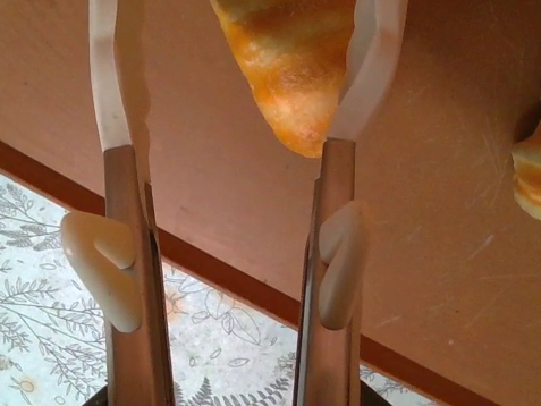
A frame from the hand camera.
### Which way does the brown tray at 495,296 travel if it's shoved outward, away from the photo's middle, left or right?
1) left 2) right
2

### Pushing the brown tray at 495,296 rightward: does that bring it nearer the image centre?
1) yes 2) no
2

